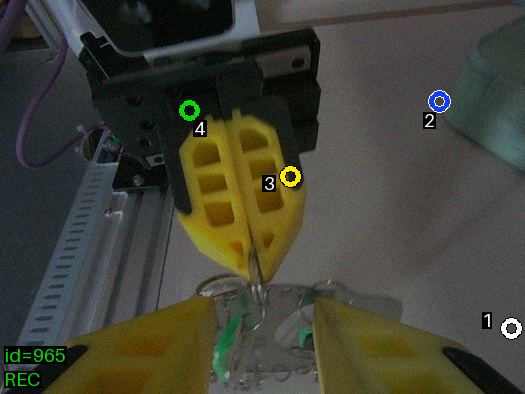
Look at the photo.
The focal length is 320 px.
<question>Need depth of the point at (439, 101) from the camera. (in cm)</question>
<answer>43.8</answer>
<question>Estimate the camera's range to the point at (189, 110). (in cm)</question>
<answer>13.4</answer>
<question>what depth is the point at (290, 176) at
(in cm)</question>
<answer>12.2</answer>
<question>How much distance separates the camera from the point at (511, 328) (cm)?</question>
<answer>26.5</answer>
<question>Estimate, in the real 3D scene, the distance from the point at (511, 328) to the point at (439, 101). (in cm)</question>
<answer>29.8</answer>
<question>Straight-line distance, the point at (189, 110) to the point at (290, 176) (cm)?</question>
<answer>5.1</answer>
